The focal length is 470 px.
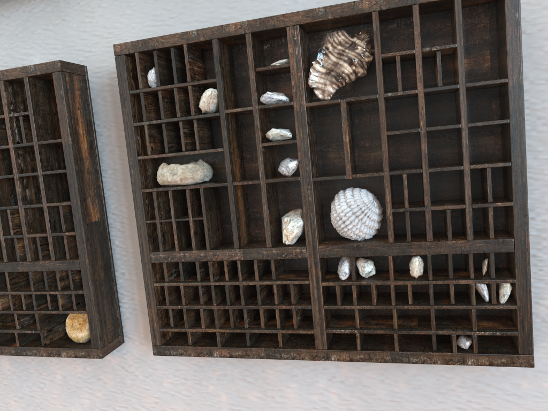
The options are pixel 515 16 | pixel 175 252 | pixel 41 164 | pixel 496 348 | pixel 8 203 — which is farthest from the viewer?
pixel 8 203

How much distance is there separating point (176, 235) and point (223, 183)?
0.10 meters

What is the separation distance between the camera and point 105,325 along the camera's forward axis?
0.68m

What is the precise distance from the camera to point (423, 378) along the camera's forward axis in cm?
61

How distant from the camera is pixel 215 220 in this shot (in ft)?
2.05

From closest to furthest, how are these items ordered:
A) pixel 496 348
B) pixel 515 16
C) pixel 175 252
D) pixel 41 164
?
1. pixel 515 16
2. pixel 496 348
3. pixel 175 252
4. pixel 41 164

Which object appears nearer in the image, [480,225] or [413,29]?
[413,29]

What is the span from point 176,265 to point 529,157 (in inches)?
18.3

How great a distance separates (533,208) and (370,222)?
0.64ft

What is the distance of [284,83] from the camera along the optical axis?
1.97ft

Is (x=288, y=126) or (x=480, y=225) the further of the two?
(x=288, y=126)

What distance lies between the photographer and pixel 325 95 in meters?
0.54

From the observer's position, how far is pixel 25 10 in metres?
0.73

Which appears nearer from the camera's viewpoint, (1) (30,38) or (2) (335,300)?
(2) (335,300)

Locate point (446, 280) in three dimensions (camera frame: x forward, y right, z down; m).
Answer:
(0.53, 0.19, 0.09)

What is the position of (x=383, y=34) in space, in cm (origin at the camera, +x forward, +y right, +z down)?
(56, 13, -20)

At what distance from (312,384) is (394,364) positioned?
0.38 feet

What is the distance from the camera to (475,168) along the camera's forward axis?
0.51 m

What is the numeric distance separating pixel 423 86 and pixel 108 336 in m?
0.54

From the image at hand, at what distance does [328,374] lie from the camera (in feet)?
2.10

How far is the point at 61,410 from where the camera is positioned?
77 cm

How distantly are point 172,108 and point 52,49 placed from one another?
25 centimetres

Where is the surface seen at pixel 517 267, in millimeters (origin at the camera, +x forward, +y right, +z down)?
(507, 260, 70)
